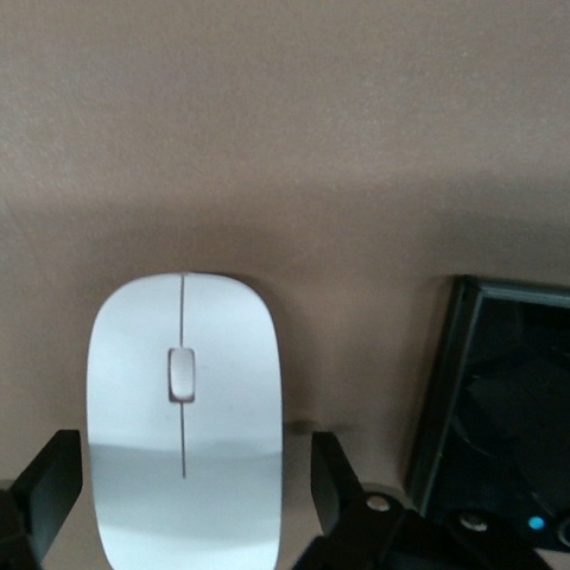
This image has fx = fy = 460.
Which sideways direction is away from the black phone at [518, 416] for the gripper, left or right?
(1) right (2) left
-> 2
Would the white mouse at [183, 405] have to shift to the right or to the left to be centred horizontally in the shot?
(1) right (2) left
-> 1
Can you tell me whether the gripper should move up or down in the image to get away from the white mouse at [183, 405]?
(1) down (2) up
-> 1
